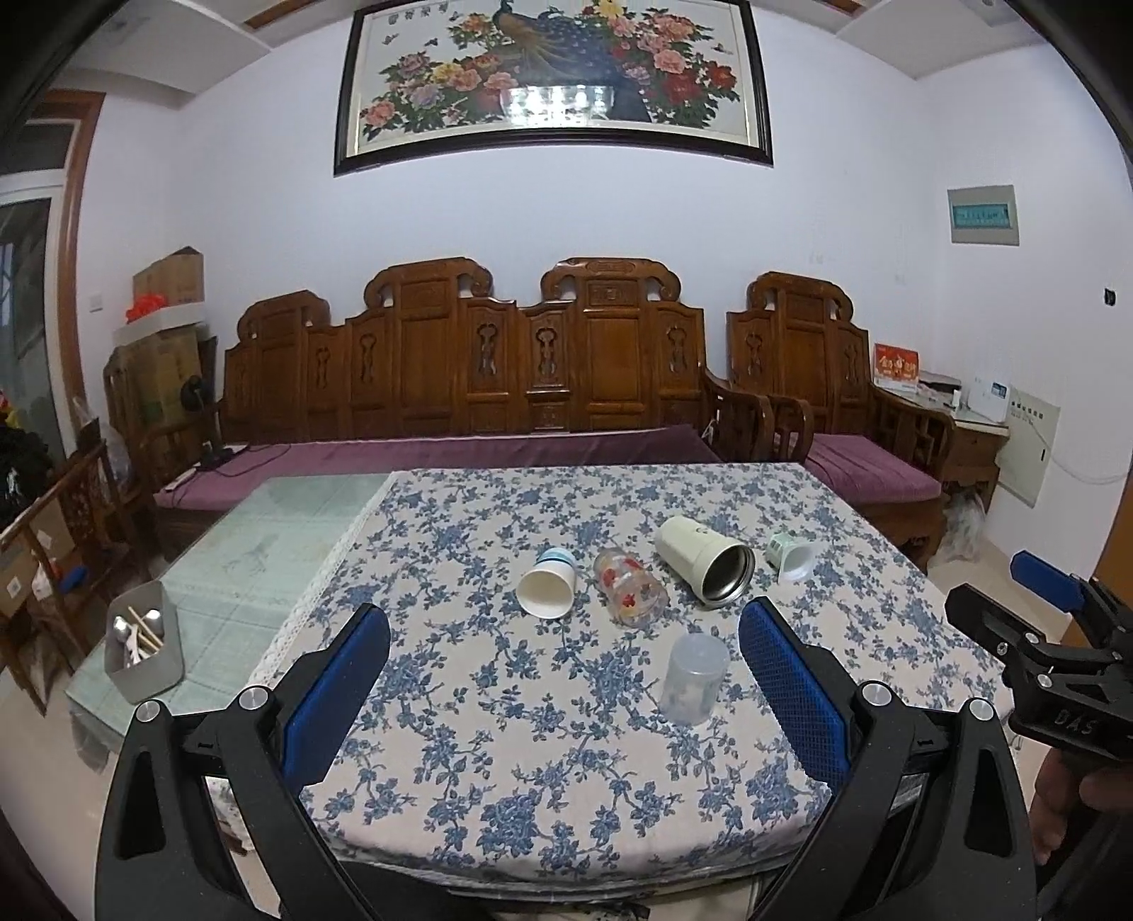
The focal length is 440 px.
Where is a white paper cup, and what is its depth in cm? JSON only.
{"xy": [544, 593], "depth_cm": 52.3}
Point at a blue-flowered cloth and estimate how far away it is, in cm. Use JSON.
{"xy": [509, 759], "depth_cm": 34.1}
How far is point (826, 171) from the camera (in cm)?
129.5
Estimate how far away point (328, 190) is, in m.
1.334
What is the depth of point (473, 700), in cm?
40.4
